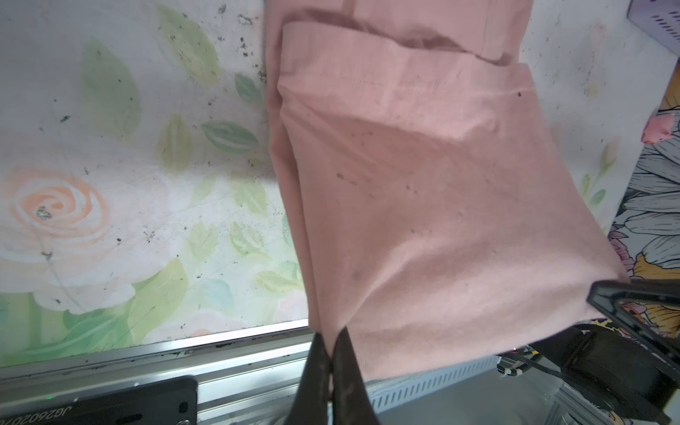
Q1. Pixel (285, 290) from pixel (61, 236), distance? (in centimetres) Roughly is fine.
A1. 15 cm

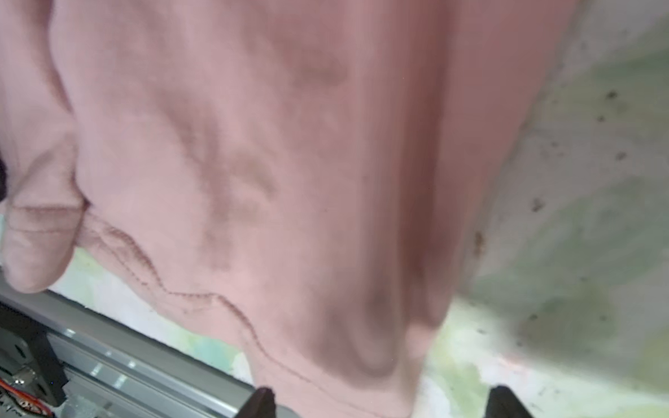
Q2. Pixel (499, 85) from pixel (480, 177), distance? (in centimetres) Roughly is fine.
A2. 2 cm

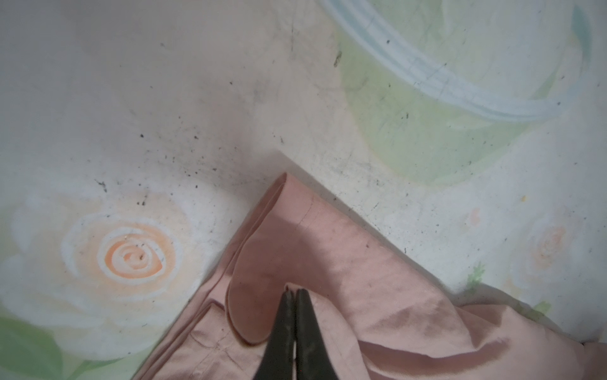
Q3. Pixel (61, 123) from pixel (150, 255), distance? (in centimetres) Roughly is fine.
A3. 7 cm

